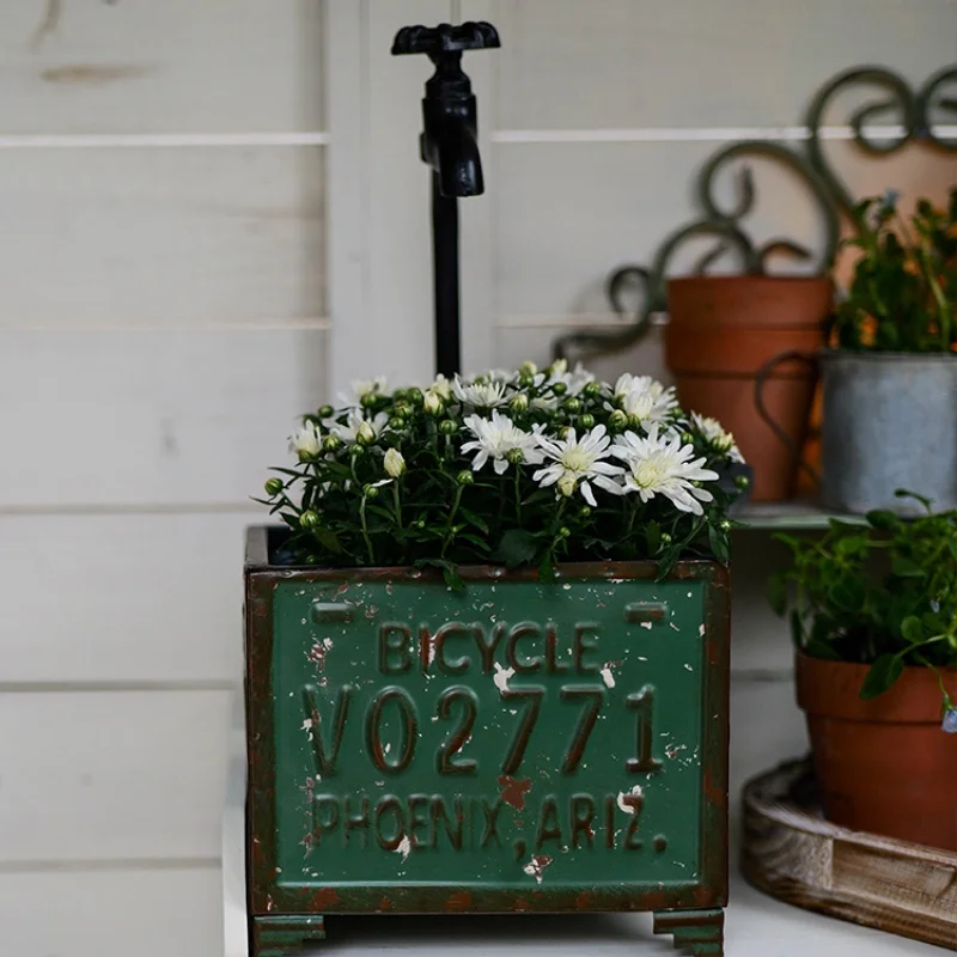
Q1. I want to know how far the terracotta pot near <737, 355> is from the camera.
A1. 97.1cm

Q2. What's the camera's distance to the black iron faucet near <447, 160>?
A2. 87.6cm

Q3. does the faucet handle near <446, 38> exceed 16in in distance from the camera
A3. yes

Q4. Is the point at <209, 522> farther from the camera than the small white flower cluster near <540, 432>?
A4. yes

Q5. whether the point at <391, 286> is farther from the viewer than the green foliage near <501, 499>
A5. yes

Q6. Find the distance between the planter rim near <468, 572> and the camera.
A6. 82.2cm

